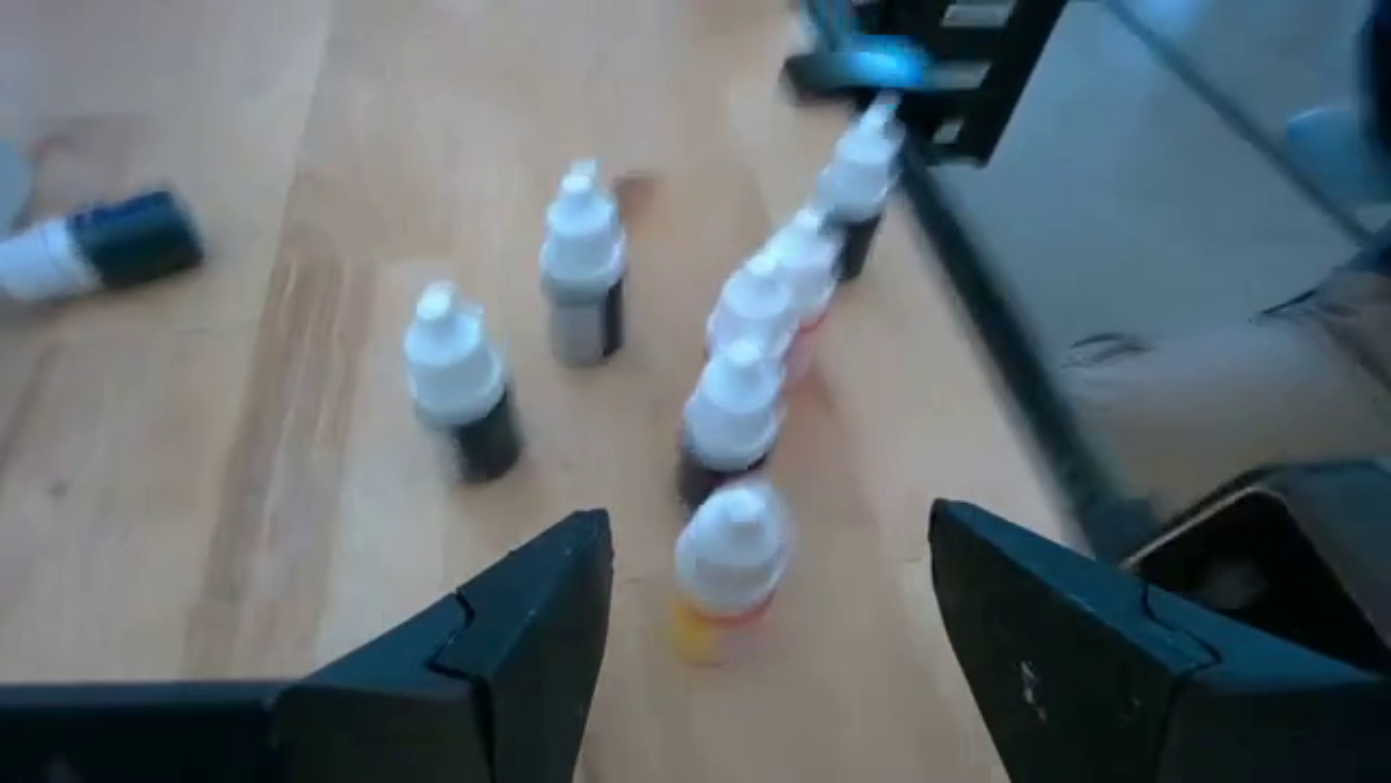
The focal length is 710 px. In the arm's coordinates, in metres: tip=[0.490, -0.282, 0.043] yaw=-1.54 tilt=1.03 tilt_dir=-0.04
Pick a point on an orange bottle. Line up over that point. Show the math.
Orange bottle: pixel (722, 570)
Spot straight below the gripper: (766, 521)
Error right in the image ~ -0.006 m
Error up in the image ~ -0.006 m
Image right, in the arm's axes = (cos(yaw), sin(yaw)) = (cos(-1.54), sin(-1.54)) = (0.031, -1.000)
Image up, in the arm's axes = (-sin(yaw), cos(yaw)) = (1.000, 0.031)
Move = error right * image right + error up * image up = -0.006 * (0.031, -1.000) + (-0.006) * (1.000, 0.031) = (-0.006, 0.006) m
Goal = tip + move = (0.490, -0.282) + (-0.006, 0.006) = (0.484, -0.276) m
Distance to move = sqrt((-0.006)**2 + 0.006**2) = 0.008 m
Lined up before moving (within 0.02 m)? 0.008 < 0.02, so yes
